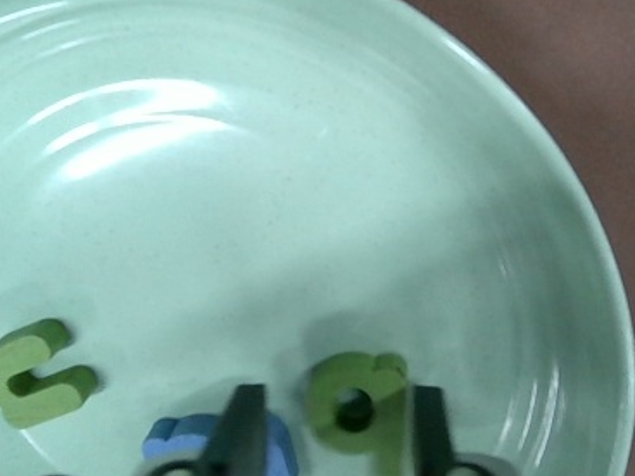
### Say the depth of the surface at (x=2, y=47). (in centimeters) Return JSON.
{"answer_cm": 14.6}

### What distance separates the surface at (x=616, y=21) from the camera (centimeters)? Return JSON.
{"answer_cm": 13.1}

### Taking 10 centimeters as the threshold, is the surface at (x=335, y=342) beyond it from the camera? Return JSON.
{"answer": true}

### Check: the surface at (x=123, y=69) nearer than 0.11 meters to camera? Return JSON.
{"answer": false}

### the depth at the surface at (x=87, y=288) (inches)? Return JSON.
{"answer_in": 6.7}

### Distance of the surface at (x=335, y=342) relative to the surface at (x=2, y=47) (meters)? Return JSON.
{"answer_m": 0.099}

